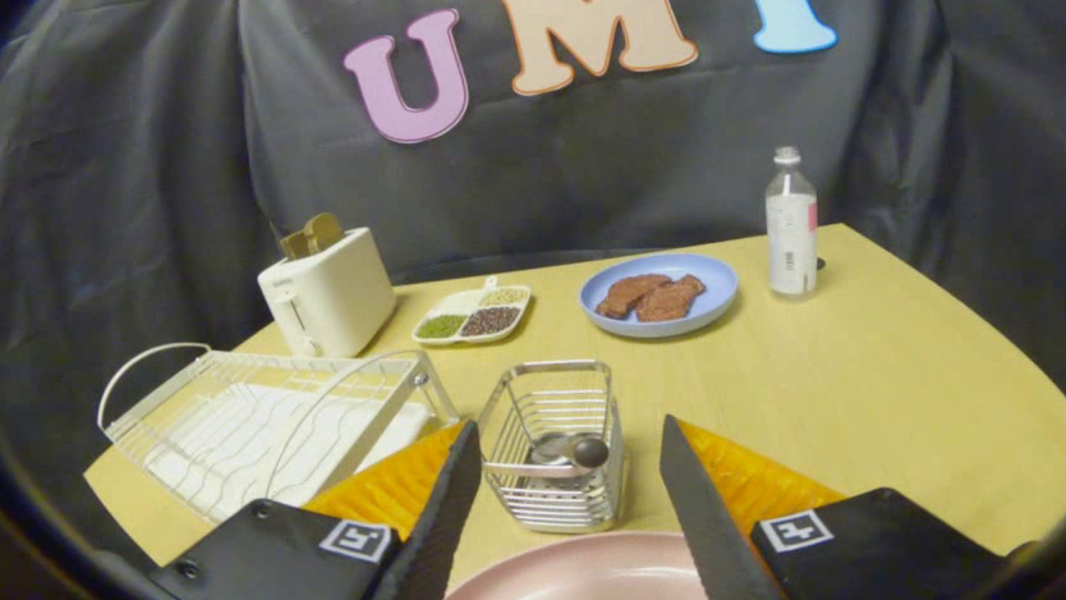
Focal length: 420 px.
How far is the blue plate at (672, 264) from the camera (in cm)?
54.7
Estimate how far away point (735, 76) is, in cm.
65.2
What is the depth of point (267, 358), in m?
0.393
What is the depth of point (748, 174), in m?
0.721
